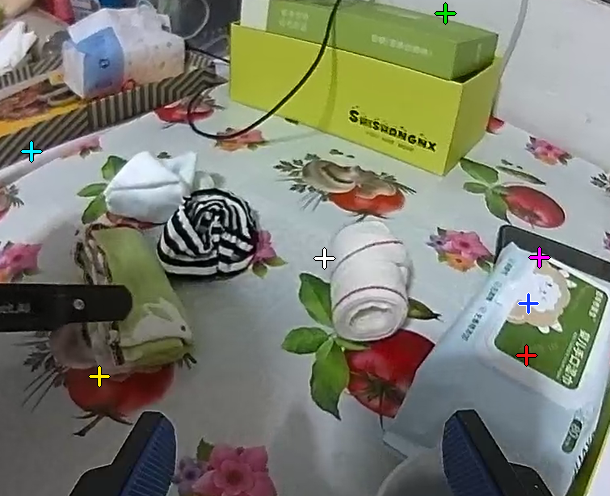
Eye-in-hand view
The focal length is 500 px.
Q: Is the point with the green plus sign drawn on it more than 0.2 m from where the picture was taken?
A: yep
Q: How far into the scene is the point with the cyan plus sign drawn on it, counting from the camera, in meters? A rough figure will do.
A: It's roughly 0.46 m from the lens.
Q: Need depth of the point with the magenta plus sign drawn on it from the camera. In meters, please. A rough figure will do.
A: I'd say 0.27 m.
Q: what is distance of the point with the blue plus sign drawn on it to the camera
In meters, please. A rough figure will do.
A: Its depth is about 0.24 m.
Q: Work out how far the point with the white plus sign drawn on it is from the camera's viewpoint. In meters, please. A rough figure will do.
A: 0.36 m from the camera.
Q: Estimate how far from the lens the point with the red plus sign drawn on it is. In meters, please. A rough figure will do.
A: Roughly 0.21 m from the viewpoint.
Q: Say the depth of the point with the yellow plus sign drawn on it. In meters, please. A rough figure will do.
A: Looks like 0.27 m.
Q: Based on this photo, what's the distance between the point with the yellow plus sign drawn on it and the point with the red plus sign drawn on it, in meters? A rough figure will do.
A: Approximately 0.23 m.
